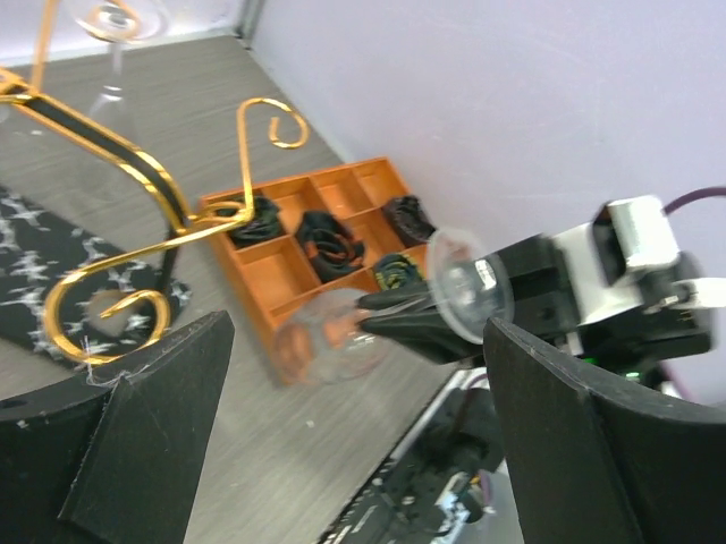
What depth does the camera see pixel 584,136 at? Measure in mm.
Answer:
It's 594 mm away.
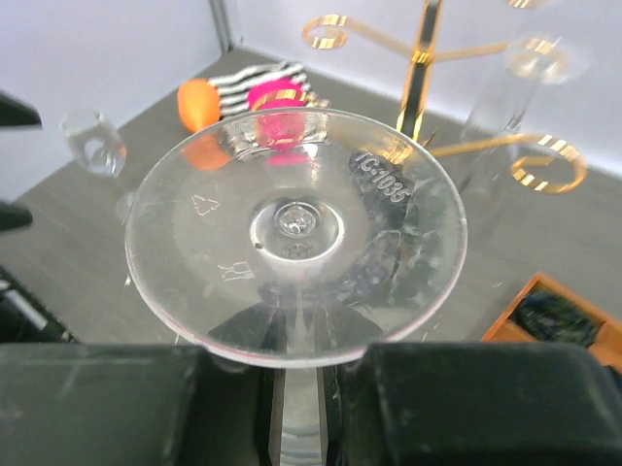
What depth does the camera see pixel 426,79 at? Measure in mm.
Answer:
It's 348 mm away.
